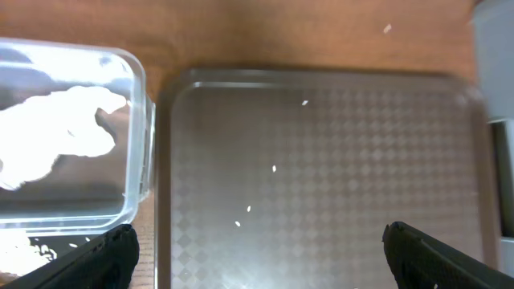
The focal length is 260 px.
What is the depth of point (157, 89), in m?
0.288
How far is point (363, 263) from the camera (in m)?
0.307
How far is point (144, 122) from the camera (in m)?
0.193
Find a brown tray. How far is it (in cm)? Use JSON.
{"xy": [357, 160], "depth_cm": 31.7}
